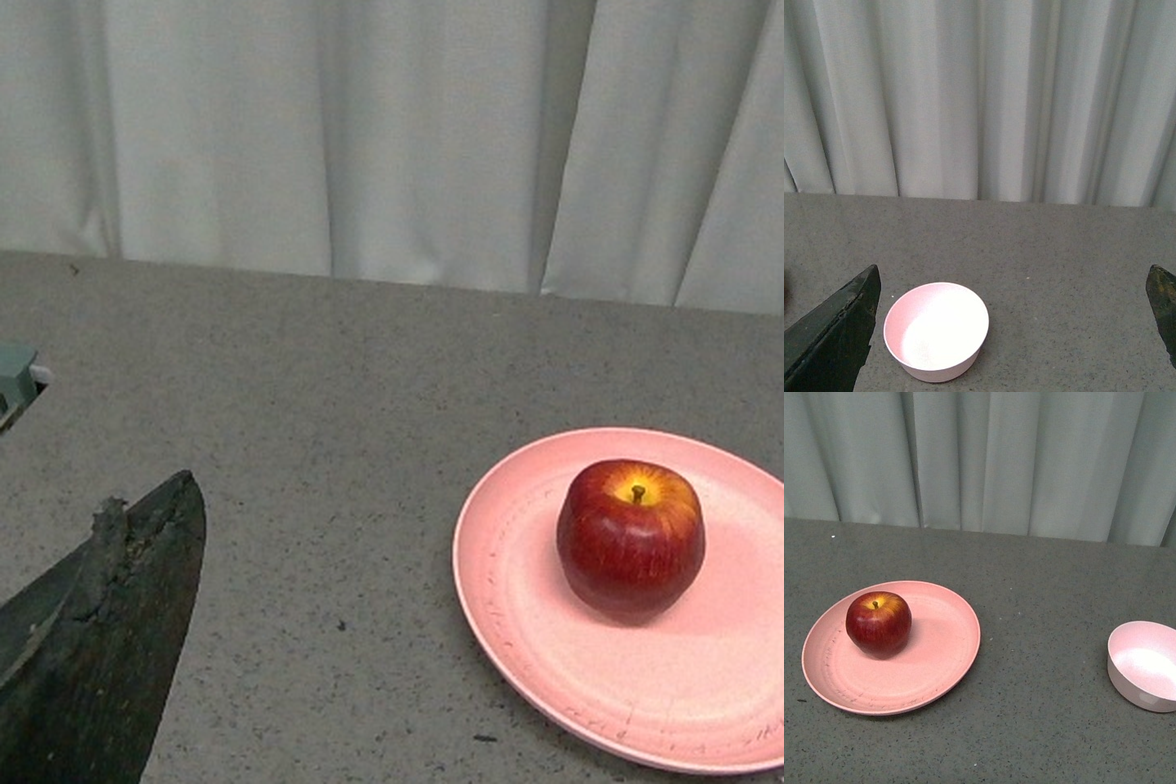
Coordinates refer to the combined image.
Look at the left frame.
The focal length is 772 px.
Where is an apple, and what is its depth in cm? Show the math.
Pixel: (630, 536)
Edge pixels: (631, 459), (631, 619)
Size in the image = 619 - 459 = 160 px
Physical size ≈ 8.3 cm
Depth = focal length · physical size / size in the image = 772 · 8.3 / 160 = 40.0 cm
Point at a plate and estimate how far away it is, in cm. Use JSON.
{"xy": [775, 656], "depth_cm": 40.1}
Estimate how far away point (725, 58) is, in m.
0.609
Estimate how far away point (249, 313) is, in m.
0.685
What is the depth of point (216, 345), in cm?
63.8
